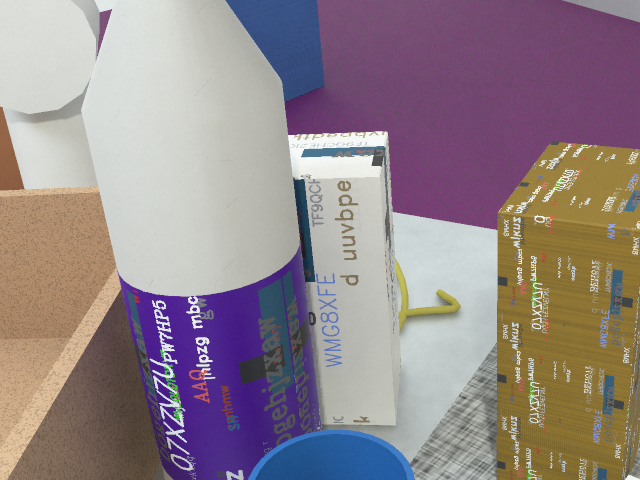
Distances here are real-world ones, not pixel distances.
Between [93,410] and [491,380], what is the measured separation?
0.26 m

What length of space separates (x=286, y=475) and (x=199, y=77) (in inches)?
6.82

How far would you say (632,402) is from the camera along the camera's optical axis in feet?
1.39

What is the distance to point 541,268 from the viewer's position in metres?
0.40

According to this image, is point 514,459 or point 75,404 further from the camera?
point 514,459

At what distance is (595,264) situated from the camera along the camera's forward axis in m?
0.38

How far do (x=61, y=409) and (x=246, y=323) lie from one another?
9.0cm

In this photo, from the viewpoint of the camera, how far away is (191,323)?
37.9cm

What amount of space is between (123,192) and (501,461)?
250 millimetres

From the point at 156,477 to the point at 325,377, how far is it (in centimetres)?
11.4

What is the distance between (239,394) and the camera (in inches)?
15.67

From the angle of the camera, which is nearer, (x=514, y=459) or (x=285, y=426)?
(x=285, y=426)

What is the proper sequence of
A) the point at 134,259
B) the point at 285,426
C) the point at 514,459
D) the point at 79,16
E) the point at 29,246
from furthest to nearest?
the point at 79,16 > the point at 29,246 > the point at 514,459 > the point at 285,426 > the point at 134,259

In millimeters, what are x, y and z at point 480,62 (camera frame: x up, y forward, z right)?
(768, 3701, 694)

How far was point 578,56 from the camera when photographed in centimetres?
364.8

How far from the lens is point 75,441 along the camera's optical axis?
0.39 meters

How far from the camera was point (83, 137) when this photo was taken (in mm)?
729

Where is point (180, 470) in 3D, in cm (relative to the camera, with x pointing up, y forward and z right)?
(-11.5, 42.8, -7.0)

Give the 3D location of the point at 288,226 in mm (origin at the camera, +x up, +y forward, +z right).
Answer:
(6, 388, -14)

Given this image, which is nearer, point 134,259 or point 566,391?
point 134,259

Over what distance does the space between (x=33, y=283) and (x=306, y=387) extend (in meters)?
0.28

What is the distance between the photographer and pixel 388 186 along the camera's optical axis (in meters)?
0.50

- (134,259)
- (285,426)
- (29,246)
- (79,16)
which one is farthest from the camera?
(79,16)
